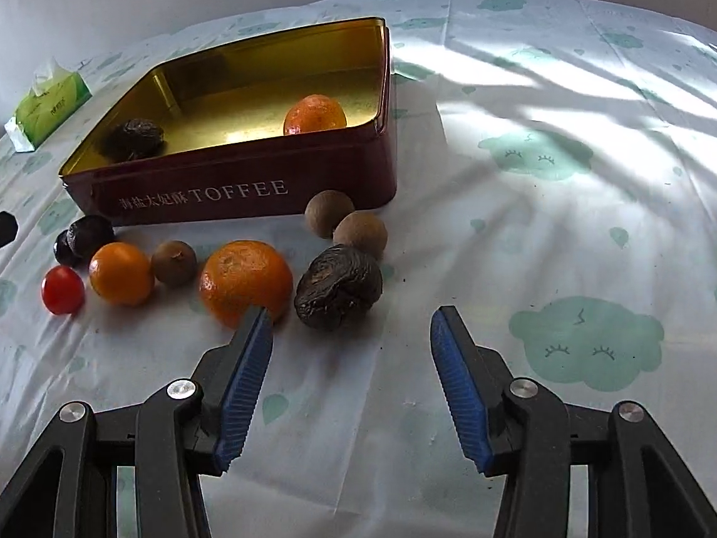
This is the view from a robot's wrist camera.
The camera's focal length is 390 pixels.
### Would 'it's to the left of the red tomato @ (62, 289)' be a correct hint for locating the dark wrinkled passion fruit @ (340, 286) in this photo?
No.

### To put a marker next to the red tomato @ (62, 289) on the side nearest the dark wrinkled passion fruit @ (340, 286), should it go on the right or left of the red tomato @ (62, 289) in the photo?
Right.

